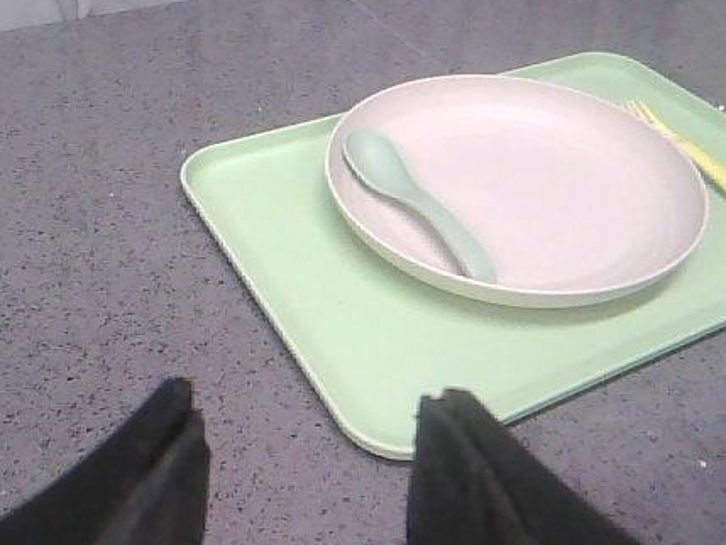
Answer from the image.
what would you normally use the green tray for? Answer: it's normally used for carrying or serving food and dishes.
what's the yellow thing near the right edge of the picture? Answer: it's a yellow fork.
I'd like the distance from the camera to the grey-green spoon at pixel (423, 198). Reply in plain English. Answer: 0.499 m or so.
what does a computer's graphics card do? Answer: it handles the work of drawing images and video for the screen.
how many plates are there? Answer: there's one plate.
